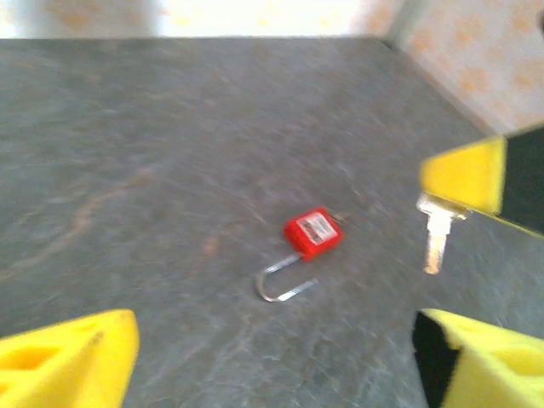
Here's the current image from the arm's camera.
From the look of it, the point at (443, 178) is 16.7 centimeters from the camera.
The point at (529, 353) is at a depth of 6.9 centimeters.
From the point at (123, 246) to the point at (107, 246) it is 1.3 centimeters.
Of the point at (123, 246) and the point at (392, 262), the more remote from the camera is the point at (392, 262).
In this image, the depth of the point at (107, 246) is roughly 27.8 centimeters.
Depth-wise, the point at (374, 14) exceeds the point at (289, 362) by 42.2 centimeters.
The segment joining the point at (374, 14) and the point at (443, 178) has a length of 65.5 centimeters.
